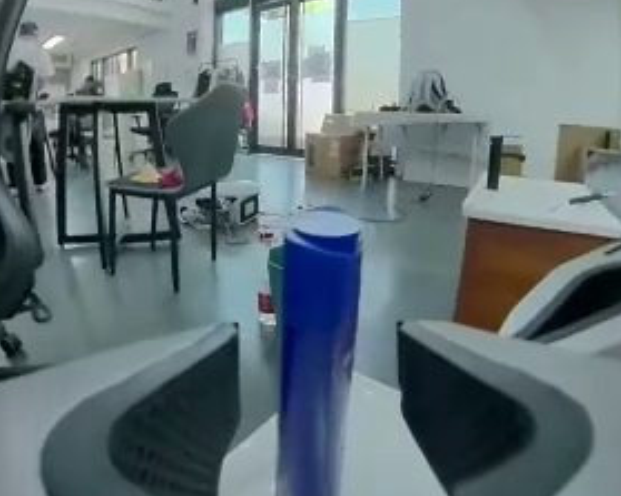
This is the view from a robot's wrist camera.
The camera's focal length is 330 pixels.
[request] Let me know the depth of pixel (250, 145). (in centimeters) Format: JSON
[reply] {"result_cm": 502.0}
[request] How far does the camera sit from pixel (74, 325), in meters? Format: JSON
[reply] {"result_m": 1.056}
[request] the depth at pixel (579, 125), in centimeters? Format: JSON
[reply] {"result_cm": 252.5}
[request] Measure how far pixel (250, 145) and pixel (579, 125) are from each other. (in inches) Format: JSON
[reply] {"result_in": 171.4}
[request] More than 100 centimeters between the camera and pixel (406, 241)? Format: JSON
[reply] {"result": true}
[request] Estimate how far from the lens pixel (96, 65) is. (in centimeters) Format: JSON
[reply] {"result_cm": 520.2}
